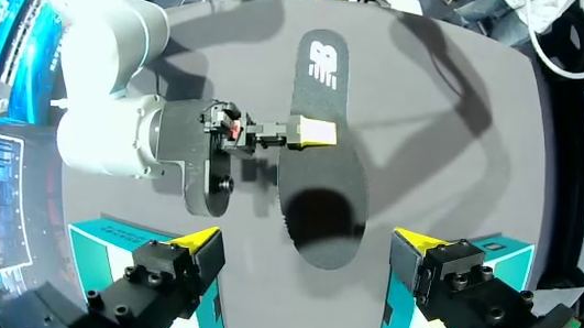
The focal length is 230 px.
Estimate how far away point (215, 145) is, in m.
0.202
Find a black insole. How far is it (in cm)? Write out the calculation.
Location: (321, 179)
Edges: (279, 156), (353, 145)
Span in pixels = √((353 − 279)² + (156 − 145)²) = 75 px
Real span ≈ 7.5 cm
Depth = focal length × real span ÷ span in pixels = 230 × 7.5 ÷ 75 = 23.0 cm
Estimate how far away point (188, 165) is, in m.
0.188
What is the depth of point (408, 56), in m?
0.517
